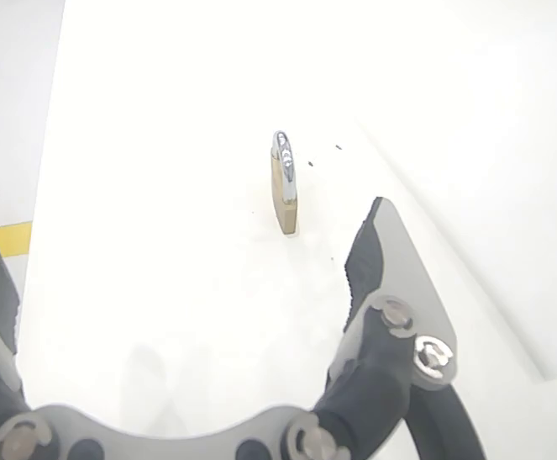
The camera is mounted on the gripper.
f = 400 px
[request] So how far away from us is the point at [476, 209] in this picture?
[reply] 26.7 cm
[request] Am I right that the point at [544, 430] is closer to the camera than the point at [444, 97], or not?
[reply] Yep
[request] What's the depth of the point at [295, 388] in this frame?
[reply] 22.3 cm
[request] Which is at less depth: the point at [489, 182] or the point at [164, 391]?
[reply] The point at [164, 391]
[request] Report the point-to-point distance between the point at [444, 97] and the point at [107, 117].
[reply] 25.0 cm
